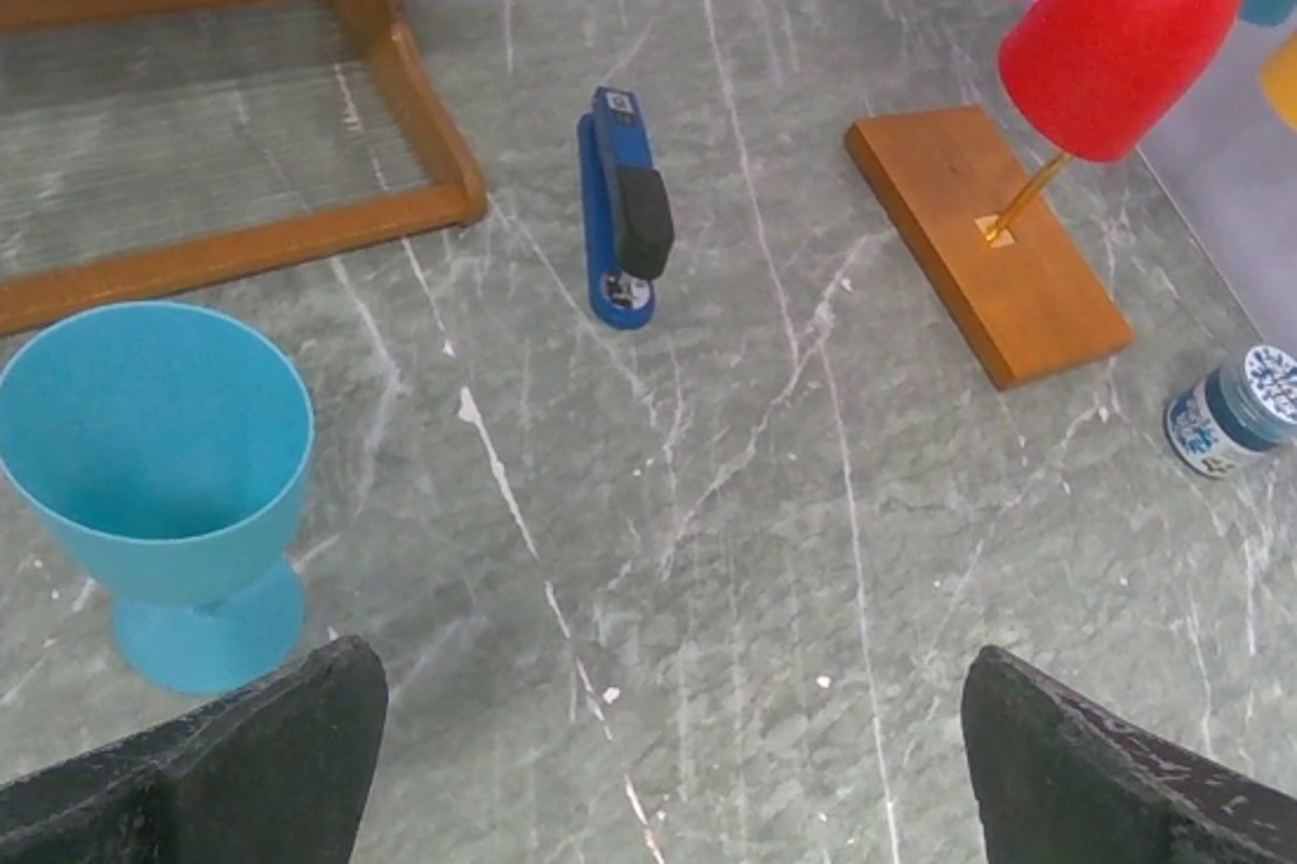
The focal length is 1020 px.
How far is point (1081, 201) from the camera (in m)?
0.77
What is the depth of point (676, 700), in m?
0.49
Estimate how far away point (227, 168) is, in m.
0.53
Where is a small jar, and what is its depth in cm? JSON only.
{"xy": [1244, 413], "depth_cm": 63.8}
